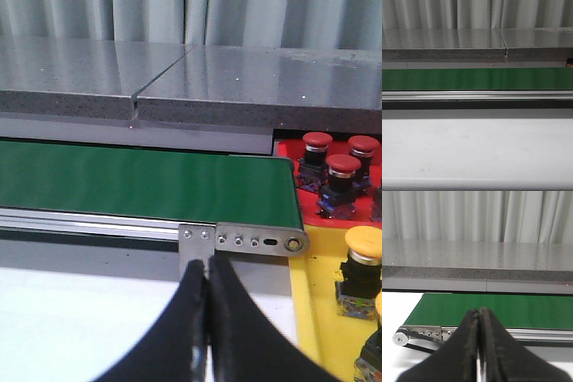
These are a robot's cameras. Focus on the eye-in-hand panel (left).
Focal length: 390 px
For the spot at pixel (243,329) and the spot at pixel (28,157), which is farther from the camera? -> The spot at pixel (28,157)
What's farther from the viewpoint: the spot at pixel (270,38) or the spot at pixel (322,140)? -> The spot at pixel (270,38)
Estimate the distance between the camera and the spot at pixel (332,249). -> Roughly 40.9 centimetres
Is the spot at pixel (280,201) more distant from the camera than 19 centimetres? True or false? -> True
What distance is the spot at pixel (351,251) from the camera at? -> Roughly 31.7 centimetres
